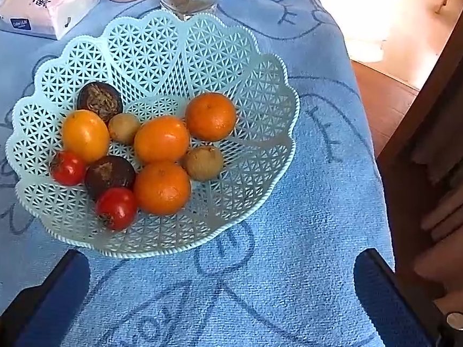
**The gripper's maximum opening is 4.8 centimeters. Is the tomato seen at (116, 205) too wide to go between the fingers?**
no

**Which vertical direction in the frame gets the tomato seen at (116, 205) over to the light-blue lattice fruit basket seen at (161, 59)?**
up

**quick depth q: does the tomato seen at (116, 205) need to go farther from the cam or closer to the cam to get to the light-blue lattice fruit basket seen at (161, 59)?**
farther

